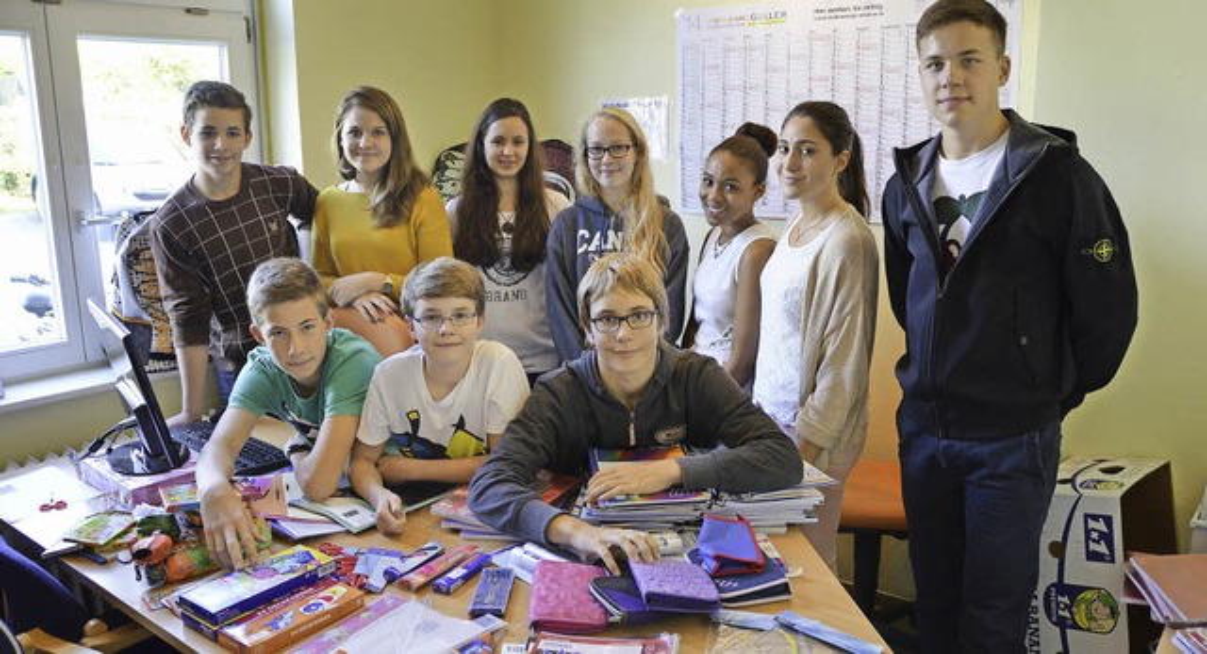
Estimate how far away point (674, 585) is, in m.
1.39
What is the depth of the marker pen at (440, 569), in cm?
155.9
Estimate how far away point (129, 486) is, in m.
1.96
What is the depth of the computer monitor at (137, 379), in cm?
198.6
